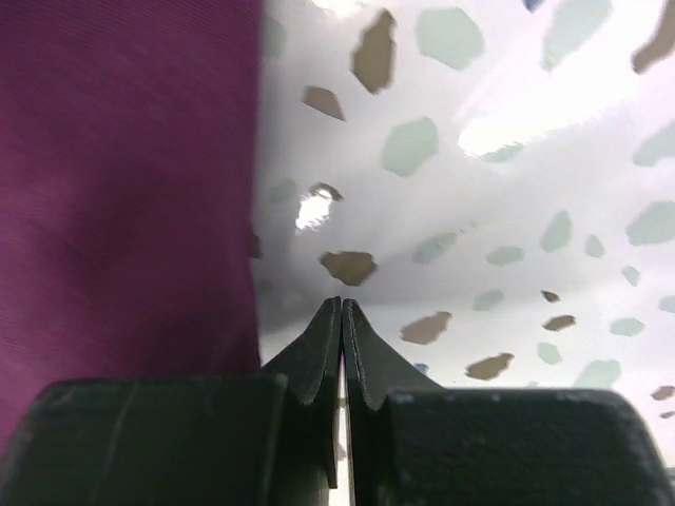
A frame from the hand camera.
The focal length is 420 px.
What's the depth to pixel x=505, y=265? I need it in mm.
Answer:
Approx. 141 millimeters
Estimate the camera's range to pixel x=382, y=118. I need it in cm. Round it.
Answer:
Approx. 12 centimeters
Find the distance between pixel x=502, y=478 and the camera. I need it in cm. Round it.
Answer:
Approx. 3 centimeters
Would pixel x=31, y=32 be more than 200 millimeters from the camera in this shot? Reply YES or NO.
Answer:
NO
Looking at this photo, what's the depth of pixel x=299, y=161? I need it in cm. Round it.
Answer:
Approx. 13 centimeters
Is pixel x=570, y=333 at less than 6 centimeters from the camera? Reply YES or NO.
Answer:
NO
